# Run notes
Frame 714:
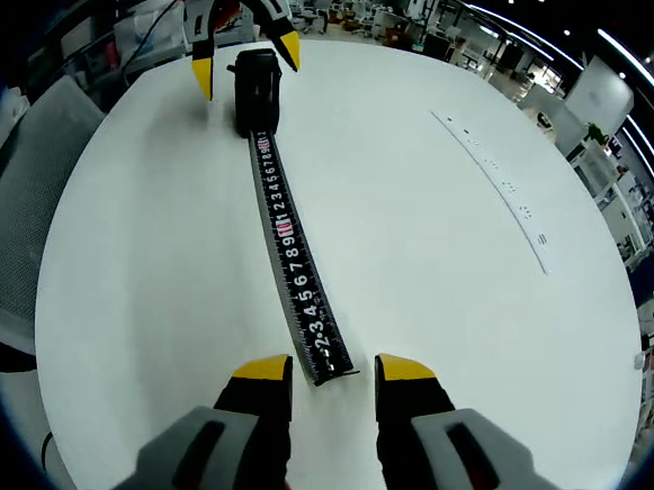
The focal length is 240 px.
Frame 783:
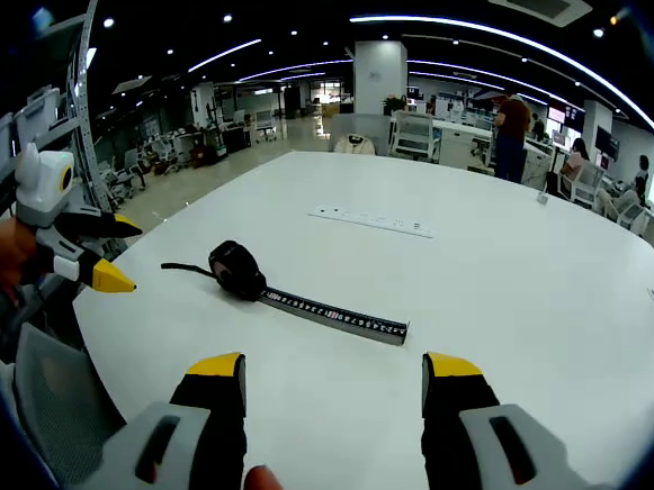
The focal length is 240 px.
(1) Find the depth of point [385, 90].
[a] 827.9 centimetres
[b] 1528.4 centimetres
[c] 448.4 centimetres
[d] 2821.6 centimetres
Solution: c
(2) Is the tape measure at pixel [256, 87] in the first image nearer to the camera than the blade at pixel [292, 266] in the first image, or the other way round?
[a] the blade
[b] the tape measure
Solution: a
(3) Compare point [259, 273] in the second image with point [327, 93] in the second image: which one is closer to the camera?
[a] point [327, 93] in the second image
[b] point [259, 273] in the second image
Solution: b
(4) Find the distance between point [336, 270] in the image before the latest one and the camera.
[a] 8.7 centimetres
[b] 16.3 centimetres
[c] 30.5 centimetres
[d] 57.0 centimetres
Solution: b
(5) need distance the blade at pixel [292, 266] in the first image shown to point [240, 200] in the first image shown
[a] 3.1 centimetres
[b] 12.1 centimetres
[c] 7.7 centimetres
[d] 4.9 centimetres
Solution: c
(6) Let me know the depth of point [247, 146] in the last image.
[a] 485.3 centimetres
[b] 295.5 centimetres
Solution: a
